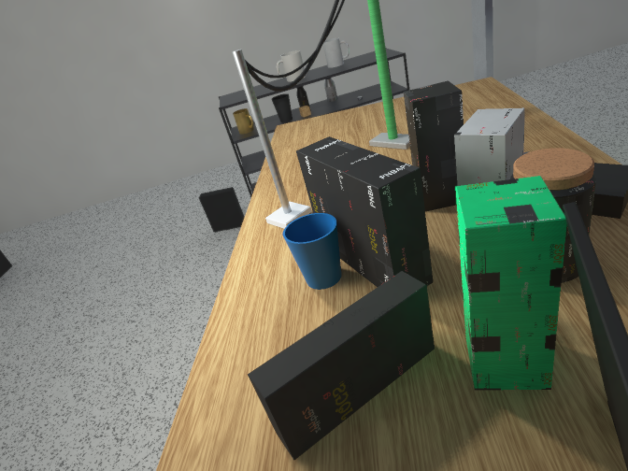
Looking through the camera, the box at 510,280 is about 33.2 cm away.
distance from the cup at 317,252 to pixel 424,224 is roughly 14.5 cm
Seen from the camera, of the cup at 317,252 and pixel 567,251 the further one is the cup at 317,252.
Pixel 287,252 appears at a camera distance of 70.6 cm.
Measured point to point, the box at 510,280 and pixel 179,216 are 270.9 cm apart.
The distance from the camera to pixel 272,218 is 79.2 cm.
